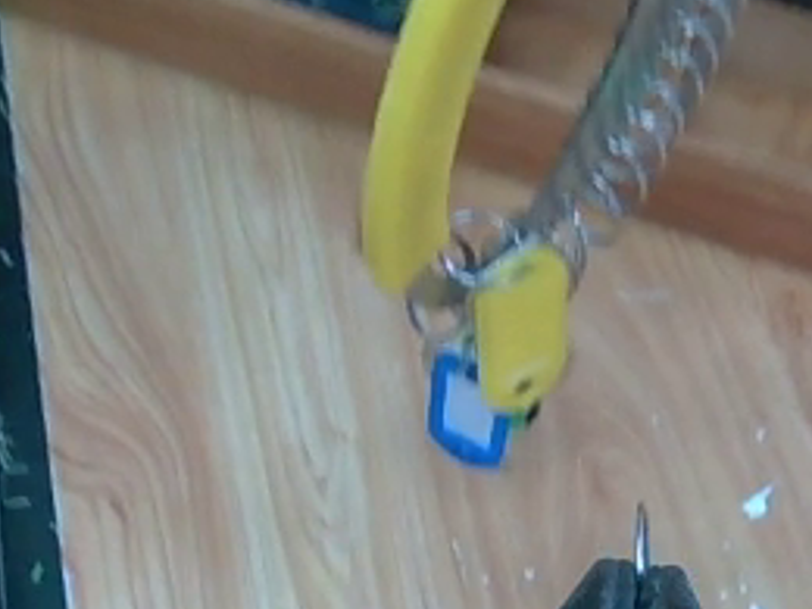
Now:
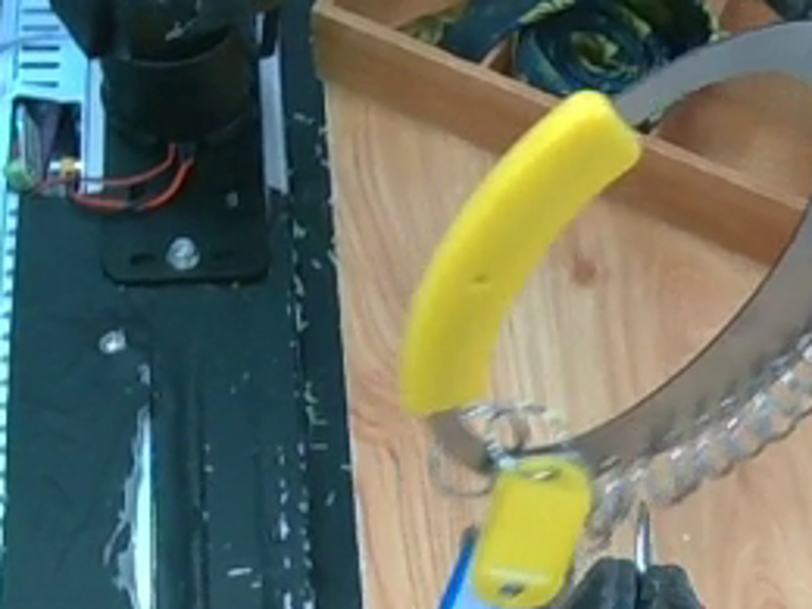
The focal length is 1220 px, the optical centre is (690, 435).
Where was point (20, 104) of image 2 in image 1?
out of view
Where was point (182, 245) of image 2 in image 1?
out of view
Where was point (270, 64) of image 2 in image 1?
out of view
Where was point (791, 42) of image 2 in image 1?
moved
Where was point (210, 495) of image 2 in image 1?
out of view
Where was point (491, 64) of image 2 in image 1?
out of view
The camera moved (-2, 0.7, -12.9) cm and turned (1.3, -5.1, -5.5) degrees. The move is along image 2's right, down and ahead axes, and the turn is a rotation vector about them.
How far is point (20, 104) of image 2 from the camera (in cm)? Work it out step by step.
Same point in image 1: out of view, so can't triangulate
Estimated depth ≈ 56.8 cm
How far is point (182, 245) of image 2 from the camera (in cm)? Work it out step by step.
Same point in image 1: out of view, so can't triangulate
Estimated depth ≈ 54.3 cm
